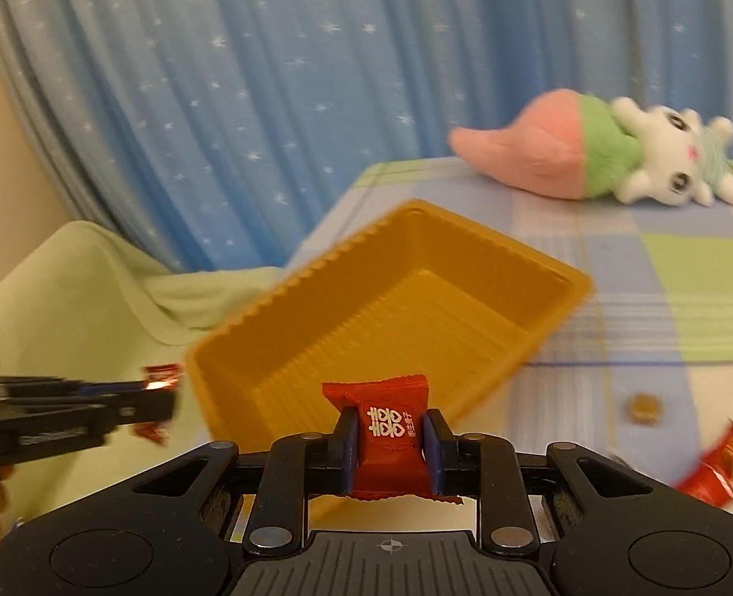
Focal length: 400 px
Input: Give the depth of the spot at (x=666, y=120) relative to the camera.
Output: 34.1 cm.
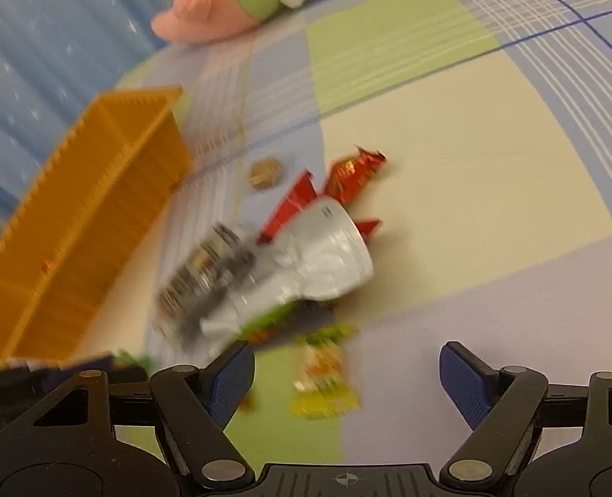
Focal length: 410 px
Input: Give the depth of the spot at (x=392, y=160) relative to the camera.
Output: 24.7 cm.
